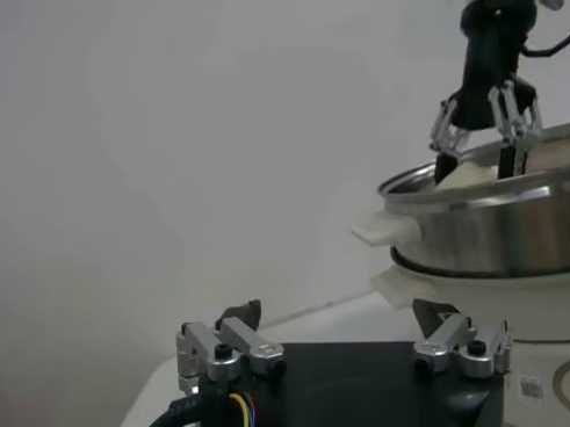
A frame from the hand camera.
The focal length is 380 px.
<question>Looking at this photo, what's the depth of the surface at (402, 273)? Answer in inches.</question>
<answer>~13.5 inches</answer>
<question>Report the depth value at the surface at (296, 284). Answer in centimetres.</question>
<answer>~70.9 centimetres</answer>
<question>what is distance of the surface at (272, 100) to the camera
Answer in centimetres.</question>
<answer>~66.2 centimetres</answer>
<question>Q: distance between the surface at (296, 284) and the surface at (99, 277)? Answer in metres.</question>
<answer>~0.341 metres</answer>
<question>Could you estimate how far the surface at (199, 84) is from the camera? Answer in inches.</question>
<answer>~25.5 inches</answer>
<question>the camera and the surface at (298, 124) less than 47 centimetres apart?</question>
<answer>no</answer>
